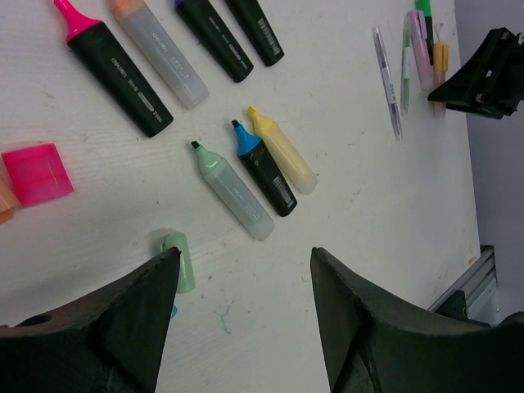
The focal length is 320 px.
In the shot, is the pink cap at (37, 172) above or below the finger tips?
Above.
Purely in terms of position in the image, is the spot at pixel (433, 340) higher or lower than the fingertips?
Lower.
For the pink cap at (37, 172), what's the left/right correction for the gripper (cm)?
11.8 centimetres left.
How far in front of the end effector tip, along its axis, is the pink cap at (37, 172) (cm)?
4.7 centimetres.
